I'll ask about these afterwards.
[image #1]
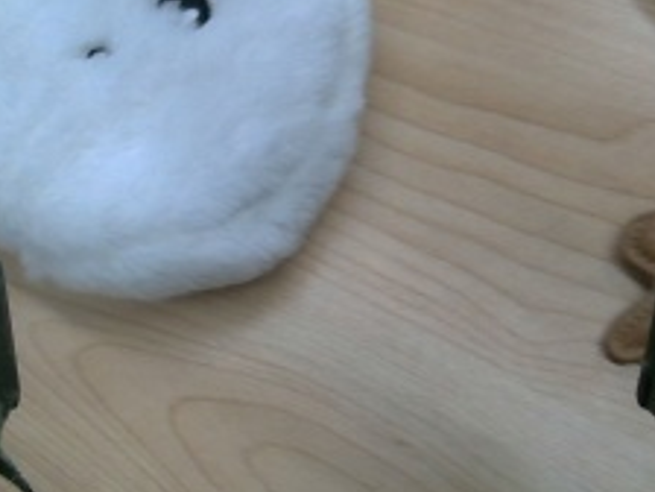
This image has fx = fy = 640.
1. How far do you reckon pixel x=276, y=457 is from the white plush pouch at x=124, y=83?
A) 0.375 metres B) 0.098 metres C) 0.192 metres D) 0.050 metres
B
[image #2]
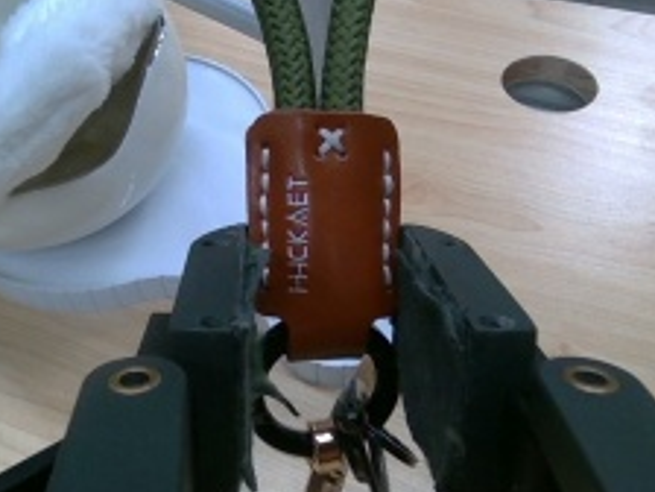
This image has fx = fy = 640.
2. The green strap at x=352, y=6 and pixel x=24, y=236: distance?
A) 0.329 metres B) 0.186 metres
B
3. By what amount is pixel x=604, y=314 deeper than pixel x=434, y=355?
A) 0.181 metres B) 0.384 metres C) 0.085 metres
A
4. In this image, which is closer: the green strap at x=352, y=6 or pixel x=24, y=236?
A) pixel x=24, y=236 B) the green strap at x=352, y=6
B
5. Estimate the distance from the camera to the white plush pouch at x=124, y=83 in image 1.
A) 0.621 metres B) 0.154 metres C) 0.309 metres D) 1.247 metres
B
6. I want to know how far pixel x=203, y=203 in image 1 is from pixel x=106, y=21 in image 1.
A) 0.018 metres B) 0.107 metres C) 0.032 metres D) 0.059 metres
D
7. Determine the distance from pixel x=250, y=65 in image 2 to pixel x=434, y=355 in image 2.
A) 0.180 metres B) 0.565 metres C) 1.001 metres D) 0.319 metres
D
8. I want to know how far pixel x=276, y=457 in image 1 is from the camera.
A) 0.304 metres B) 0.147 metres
B
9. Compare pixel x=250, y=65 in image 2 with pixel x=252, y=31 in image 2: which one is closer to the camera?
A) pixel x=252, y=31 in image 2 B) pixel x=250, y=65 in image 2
A
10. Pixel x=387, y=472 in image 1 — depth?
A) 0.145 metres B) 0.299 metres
A
